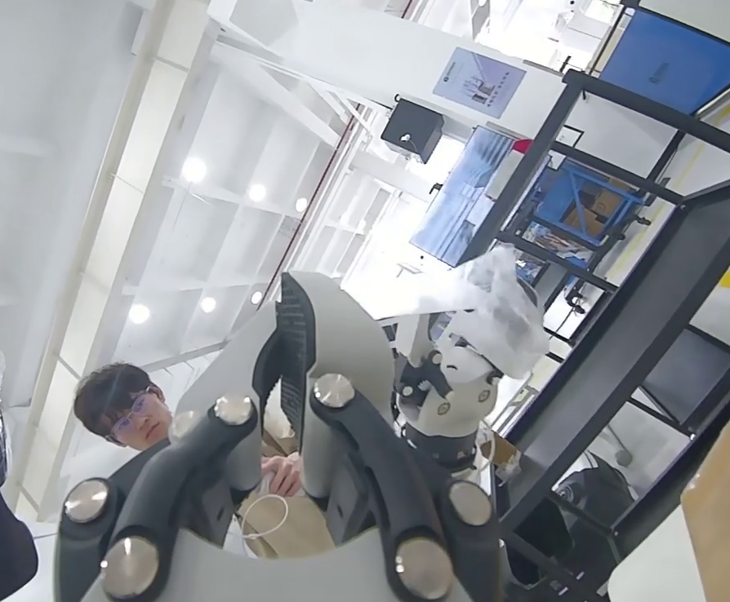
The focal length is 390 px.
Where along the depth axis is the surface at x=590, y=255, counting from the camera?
Roughly 148.5 in.

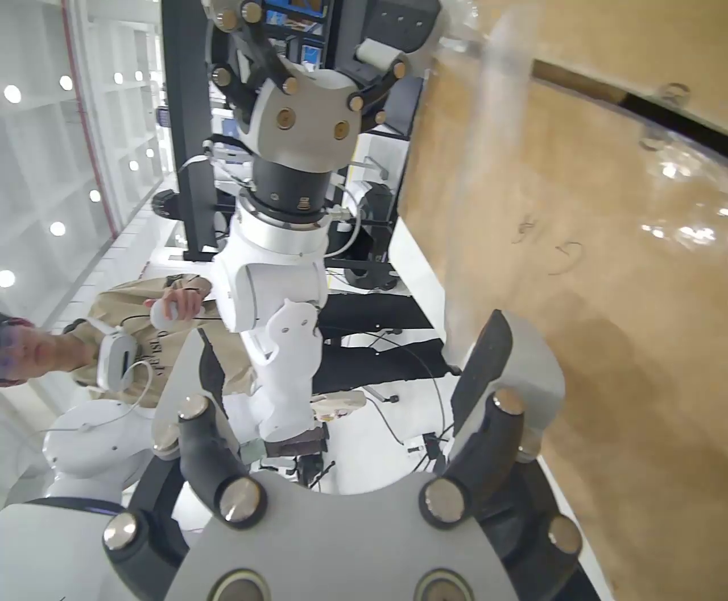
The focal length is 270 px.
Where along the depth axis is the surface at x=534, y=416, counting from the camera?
Roughly 3.2 in.

